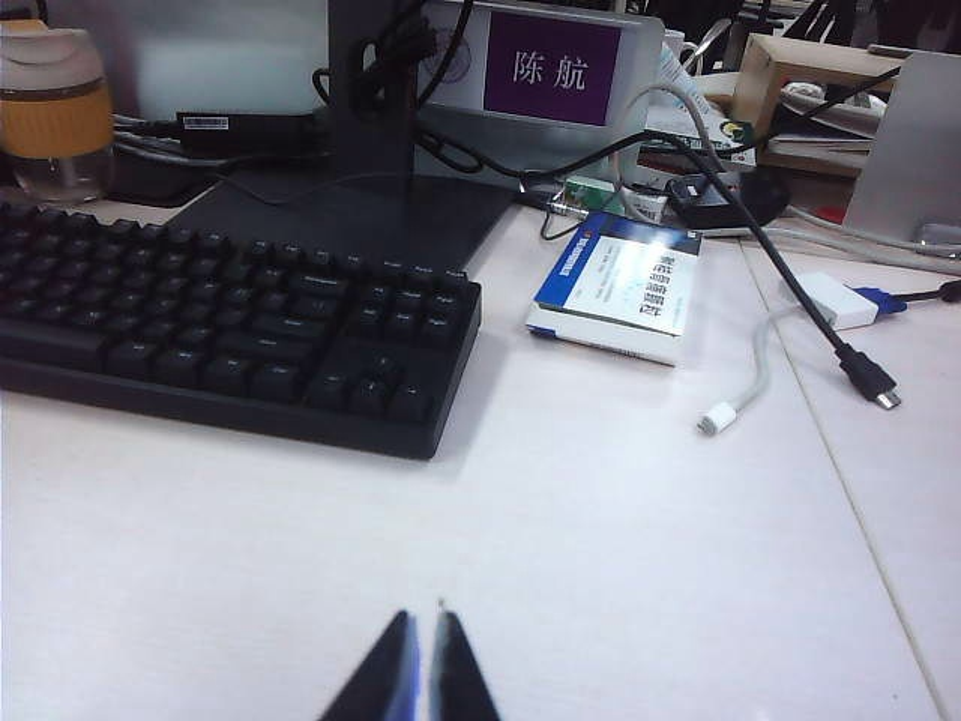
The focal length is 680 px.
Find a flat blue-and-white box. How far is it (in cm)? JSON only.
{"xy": [619, 284], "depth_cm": 46.6}
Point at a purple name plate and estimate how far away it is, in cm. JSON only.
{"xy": [550, 69], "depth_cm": 59.7}
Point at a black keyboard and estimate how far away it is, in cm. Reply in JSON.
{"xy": [225, 325], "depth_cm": 35.8}
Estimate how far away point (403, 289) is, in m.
0.40
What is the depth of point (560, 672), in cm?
24.5
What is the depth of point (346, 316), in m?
0.38
